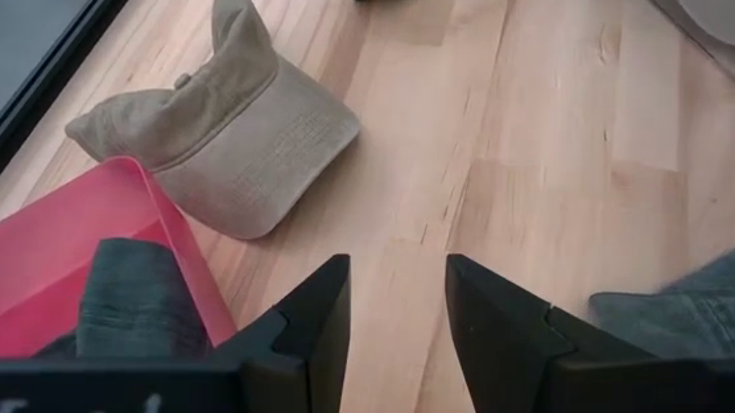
Operator: What depth does the camera see the spot at (553,23) at (inches)?
Robot: 14.3 inches
Operator: From the spot at (230,151), how far is the spot at (449,239) (inches)?
Robot: 6.3 inches
Operator: If I'm looking through this camera, how far away is the spot at (230,151) (inches)?
Robot: 11.4 inches
Operator: Give me the depth of the spot at (449,239). Give it in inches.
Robot: 11.4 inches
Operator: Work out which of the spot at (246,261) and the spot at (430,78) is closer to the camera.
Robot: the spot at (246,261)
Operator: Range to the spot at (401,199) (inches)?
Robot: 12.1 inches
Operator: what depth is the spot at (503,265) at
Give it in inches.
Robot: 11.0 inches
